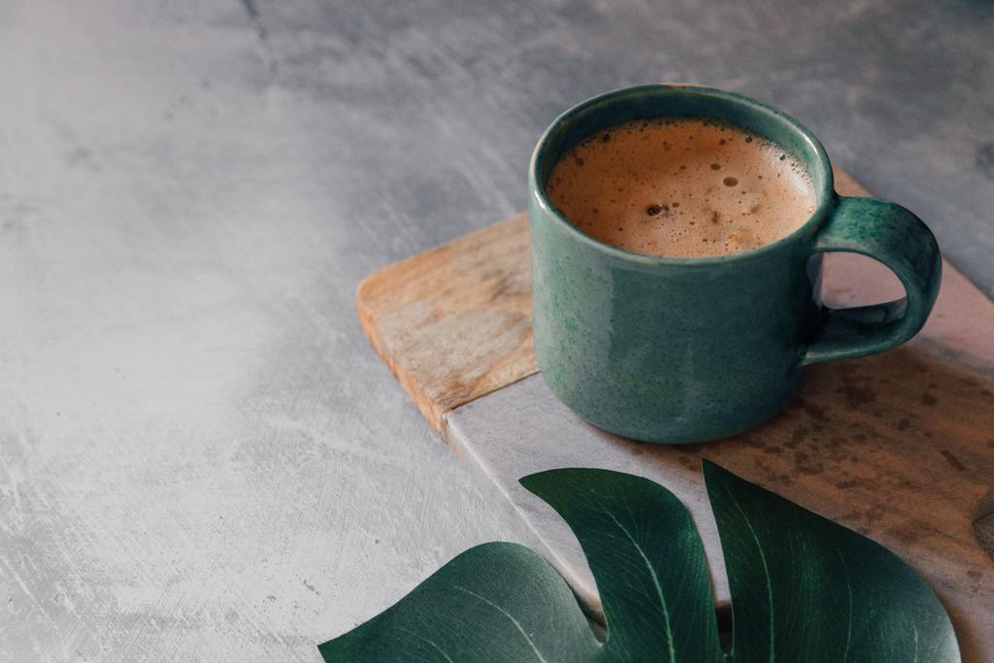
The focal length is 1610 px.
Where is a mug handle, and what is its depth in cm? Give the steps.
Position in the image: (894, 252)
Opposite edges: (856, 356), (896, 205)
Span in pixels = √((896 − 856)² + (356 − 205)²) = 156 px
Real span ≈ 4.2 cm
Depth = focal length × real span ÷ span in pixels = 1610 × 4.2 ÷ 156 = 43.3 cm
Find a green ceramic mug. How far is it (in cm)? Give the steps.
Position in the image: (712, 302)
Opposite edges: (534, 314), (940, 263)
Span in pixels = √((940 − 534)² + (314 − 263)²) = 409 px
Real span ≈ 11.4 cm
Depth = focal length × real span ÷ span in pixels = 1610 × 11.4 ÷ 409 = 44.9 cm
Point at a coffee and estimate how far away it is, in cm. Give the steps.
Position in the image: (680, 188)
Opposite edges: (546, 182), (814, 194)
Span in pixels = √((814 − 546)² + (194 − 182)²) = 268 px
Real span ≈ 7.9 cm
Depth = focal length × real span ÷ span in pixels = 1610 × 7.9 ÷ 268 = 47.5 cm
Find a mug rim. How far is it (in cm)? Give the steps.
Position in the image: (686, 88)
Opposite edges: (528, 169), (832, 181)
Span in pixels = √((832 − 528)² + (181 − 169)²) = 304 px
Real span ≈ 8.4 cm
Depth = focal length × real span ÷ span in pixels = 1610 × 8.4 ÷ 304 = 44.5 cm
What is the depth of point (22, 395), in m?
0.537
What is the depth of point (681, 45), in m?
0.678
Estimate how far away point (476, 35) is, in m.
0.698
